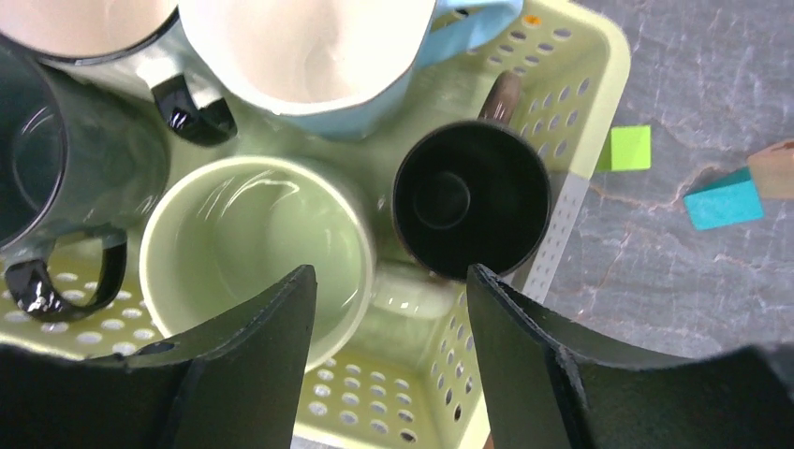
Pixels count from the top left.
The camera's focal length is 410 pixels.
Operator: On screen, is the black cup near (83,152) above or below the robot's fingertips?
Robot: above
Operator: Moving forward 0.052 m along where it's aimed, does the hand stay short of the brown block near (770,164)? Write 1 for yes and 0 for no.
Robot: 1
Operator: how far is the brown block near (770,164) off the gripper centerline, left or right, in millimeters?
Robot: 236 mm right
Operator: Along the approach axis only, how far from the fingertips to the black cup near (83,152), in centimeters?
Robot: about 4.0 cm
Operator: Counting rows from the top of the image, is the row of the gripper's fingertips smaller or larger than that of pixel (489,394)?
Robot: smaller
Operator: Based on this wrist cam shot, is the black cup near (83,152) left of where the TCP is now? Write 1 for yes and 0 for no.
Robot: 1
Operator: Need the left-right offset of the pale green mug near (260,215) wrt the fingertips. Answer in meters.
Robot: 0.078 m left
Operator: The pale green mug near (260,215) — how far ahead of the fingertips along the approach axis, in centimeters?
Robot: about 7.5 cm
